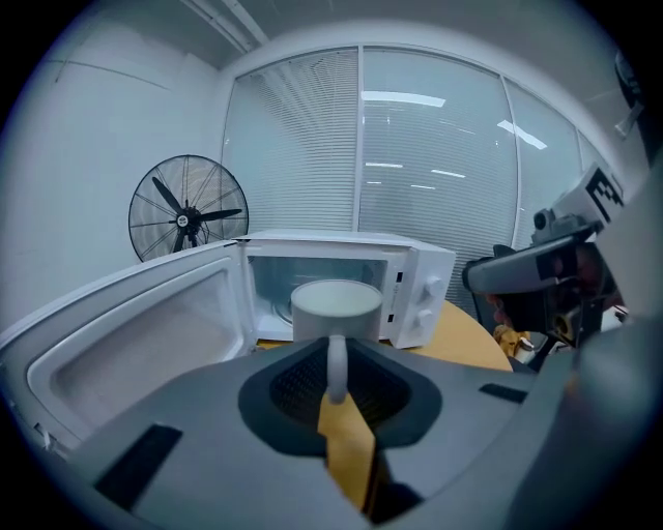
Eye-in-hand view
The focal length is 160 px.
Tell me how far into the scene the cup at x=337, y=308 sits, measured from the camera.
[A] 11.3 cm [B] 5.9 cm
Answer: [A]
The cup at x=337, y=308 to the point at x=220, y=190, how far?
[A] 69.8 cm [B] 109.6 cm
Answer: [B]
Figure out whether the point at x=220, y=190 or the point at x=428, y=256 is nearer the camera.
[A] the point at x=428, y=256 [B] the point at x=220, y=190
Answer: [A]
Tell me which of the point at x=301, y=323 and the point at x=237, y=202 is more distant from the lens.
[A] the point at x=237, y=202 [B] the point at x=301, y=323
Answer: [A]
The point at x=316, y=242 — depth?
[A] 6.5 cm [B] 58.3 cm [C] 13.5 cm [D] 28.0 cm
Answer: [D]
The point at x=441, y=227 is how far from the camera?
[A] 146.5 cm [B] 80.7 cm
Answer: [B]
